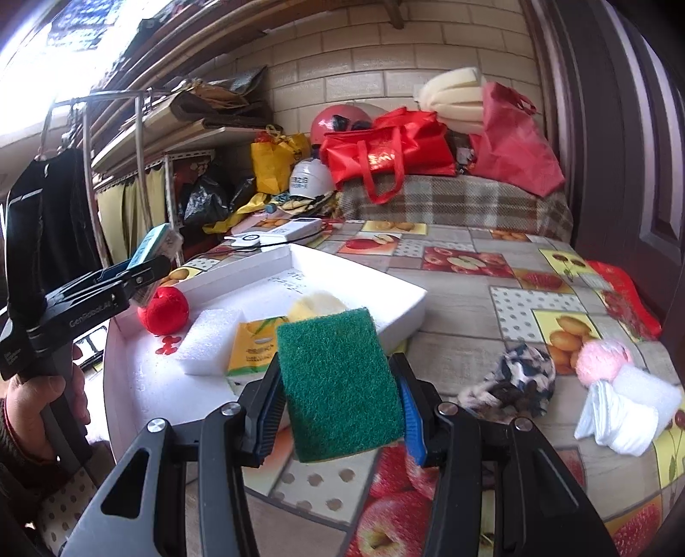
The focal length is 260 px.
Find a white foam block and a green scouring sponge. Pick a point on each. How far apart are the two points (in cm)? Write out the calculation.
White foam block: pixel (203, 352), depth ≈ 21.4 cm
Green scouring sponge: pixel (338, 384), depth ≈ 9.2 cm
Offset in the image plane ≈ 12.6 cm
Depth offset = 21.4 - 9.2 = 12.2 cm
Straight-line distance = sqrt(offset in the image plane^2 + depth offset^2) = sqrt(12.6^2 + 12.2^2) = 17.5 cm
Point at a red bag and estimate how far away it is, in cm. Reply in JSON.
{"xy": [405, 142], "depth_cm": 63.8}
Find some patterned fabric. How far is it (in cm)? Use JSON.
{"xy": [431, 200], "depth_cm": 70.0}
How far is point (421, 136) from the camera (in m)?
0.631
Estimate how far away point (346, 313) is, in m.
0.110
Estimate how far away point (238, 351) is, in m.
0.203
